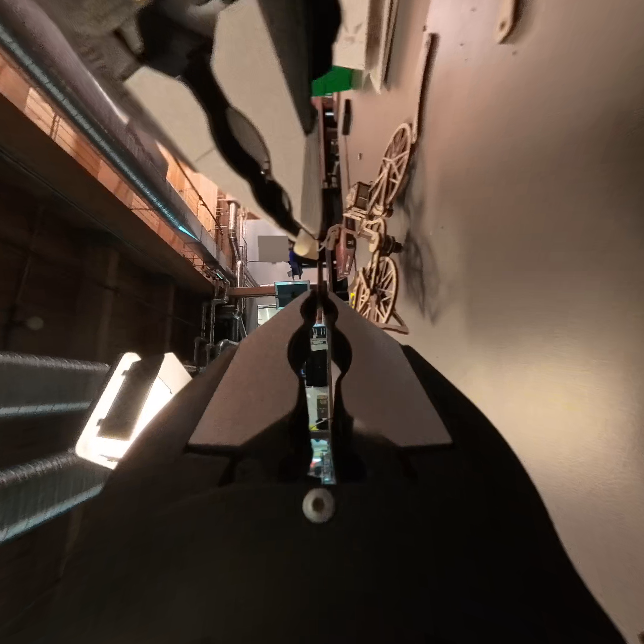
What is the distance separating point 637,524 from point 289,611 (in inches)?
3.43

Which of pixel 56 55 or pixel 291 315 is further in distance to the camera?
pixel 56 55

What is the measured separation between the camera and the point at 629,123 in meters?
0.07

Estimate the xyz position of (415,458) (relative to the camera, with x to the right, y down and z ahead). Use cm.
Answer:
(2.2, 3.2, 6.2)

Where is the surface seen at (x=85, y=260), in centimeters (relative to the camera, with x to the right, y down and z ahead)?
(-271.2, -70.5, 309.6)

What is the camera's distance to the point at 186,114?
0.370 ft

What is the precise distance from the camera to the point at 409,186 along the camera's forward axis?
0.726 feet

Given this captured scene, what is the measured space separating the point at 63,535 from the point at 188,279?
3.37m

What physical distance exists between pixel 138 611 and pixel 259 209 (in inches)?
5.87

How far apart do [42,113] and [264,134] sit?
4.21m

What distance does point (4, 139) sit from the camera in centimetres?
194.2

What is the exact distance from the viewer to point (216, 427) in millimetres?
68

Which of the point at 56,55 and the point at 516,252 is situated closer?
the point at 516,252

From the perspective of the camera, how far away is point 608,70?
0.228ft

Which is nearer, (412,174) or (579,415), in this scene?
(579,415)

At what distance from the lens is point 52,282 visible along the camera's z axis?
269.7 centimetres

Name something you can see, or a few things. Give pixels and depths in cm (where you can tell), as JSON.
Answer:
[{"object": "grey table", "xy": [522, 278], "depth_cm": 10.1}, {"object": "green bin", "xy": [334, 80]}, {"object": "wooden bicycle model", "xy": [378, 244], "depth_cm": 21.5}]

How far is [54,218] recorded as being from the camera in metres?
2.78
